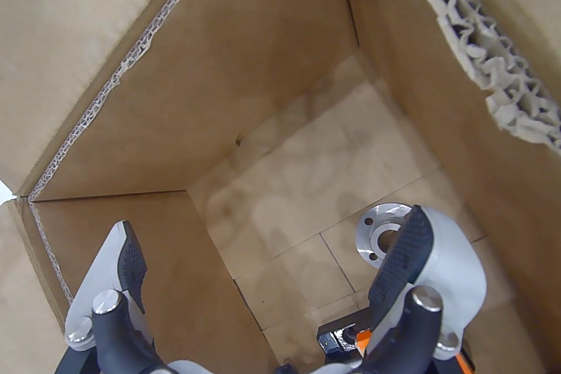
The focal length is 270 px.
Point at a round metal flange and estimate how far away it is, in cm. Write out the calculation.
Pixel: (382, 221)
Opposite edges: (362, 256), (391, 203)
Span in pixels = √((391 − 362)² + (256 − 203)²) = 60 px
True span ≈ 5.0 cm
Distance from the camera = focal length × true span ÷ span in pixels = 270 × 5.0 ÷ 60 = 22.5 cm
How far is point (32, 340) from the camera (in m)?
0.15
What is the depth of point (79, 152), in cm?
15.9
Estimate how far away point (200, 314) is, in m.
0.24
